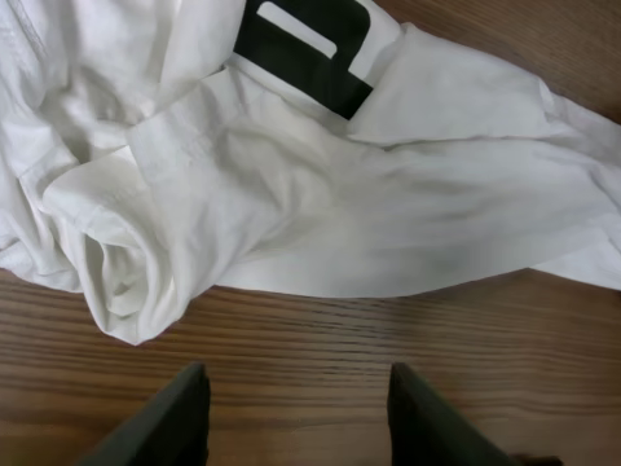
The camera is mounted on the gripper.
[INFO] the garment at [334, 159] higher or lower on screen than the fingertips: higher
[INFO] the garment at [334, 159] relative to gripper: right 0.018 m, up 0.008 m, forward 0.150 m
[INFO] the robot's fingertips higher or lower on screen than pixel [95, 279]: lower
